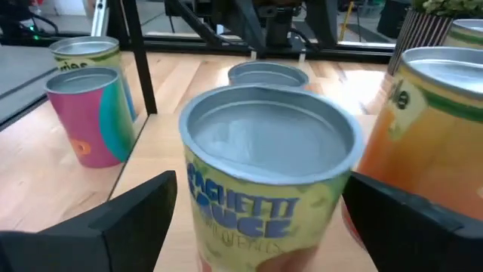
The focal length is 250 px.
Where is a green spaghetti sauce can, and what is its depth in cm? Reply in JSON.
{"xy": [272, 139], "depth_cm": 10.1}
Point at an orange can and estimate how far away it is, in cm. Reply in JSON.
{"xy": [423, 157], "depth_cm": 9.6}
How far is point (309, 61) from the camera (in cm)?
53.3
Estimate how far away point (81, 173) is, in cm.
24.1
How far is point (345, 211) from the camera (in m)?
0.15
